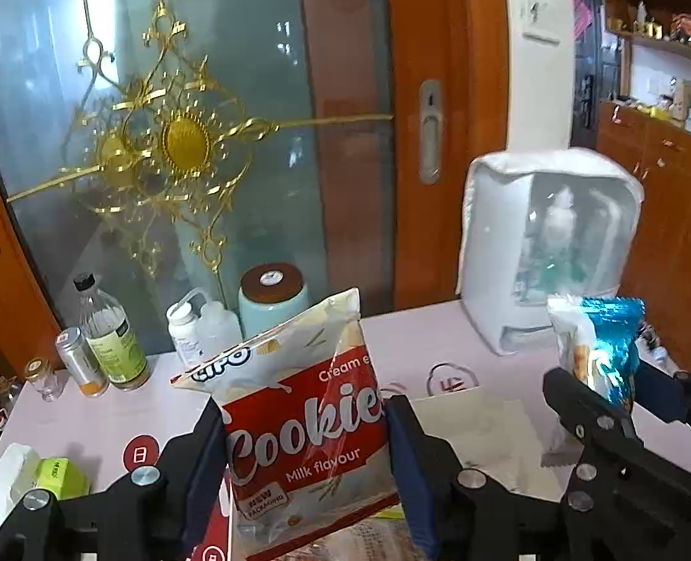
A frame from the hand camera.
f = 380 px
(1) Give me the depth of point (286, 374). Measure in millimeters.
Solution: 111 millimeters, roughly.
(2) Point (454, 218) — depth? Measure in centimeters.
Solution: Roughly 62.0 centimeters from the viewpoint.
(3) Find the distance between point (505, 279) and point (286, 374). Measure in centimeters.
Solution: Close to 44.0 centimeters.
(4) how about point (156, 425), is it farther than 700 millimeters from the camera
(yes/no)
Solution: No.
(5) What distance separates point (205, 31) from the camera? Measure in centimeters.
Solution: Point (205, 31) sits about 39.1 centimeters away.
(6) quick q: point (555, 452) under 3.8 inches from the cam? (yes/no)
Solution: No.
